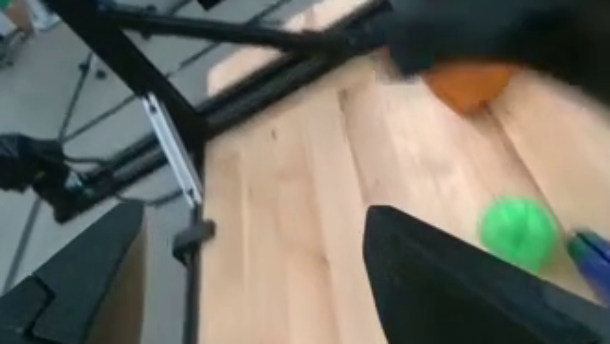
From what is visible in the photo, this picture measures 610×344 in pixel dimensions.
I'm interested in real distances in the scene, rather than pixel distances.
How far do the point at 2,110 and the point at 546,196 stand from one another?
4746 millimetres

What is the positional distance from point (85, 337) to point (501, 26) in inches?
6.25

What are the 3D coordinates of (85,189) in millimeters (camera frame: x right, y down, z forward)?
(-335, 28, 881)

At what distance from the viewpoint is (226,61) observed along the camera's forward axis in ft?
2.99

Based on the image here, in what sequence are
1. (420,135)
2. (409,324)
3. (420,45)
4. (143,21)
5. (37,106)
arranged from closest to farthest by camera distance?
1. (409,324)
2. (420,45)
3. (420,135)
4. (143,21)
5. (37,106)

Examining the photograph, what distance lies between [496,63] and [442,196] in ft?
1.21

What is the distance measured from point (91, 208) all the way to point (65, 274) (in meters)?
0.87

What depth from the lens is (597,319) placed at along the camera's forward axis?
0.247 feet

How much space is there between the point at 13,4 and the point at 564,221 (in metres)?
5.57

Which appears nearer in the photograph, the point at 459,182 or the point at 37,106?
the point at 459,182

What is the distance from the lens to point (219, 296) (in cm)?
61.9

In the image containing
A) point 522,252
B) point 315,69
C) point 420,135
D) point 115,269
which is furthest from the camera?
point 315,69

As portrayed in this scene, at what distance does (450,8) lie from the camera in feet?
0.63

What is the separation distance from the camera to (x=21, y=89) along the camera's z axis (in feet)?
14.70

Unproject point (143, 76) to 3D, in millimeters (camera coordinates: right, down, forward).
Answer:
(-207, -121, 739)

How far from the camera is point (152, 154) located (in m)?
0.85

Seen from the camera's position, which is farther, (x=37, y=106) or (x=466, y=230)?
(x=37, y=106)

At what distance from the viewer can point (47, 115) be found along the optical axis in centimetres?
376.3

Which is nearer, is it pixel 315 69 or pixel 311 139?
pixel 311 139

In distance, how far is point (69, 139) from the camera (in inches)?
132.17

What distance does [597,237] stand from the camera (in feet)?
1.43

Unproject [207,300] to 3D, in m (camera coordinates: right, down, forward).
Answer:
(-0.102, 0.133, 0.623)

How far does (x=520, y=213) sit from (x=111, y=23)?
49.2 centimetres
